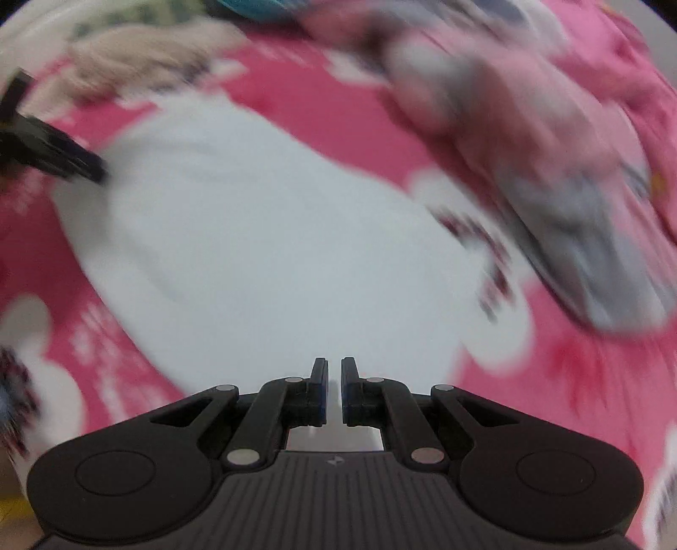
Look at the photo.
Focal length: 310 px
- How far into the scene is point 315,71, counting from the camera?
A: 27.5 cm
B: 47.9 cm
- B
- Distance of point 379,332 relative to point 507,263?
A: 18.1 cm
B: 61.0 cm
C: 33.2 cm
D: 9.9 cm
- A
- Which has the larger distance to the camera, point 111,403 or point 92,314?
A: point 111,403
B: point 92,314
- B
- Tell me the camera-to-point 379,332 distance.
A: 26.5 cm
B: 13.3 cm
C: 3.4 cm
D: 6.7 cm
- A
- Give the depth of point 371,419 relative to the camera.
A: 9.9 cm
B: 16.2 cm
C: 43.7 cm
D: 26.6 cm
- A
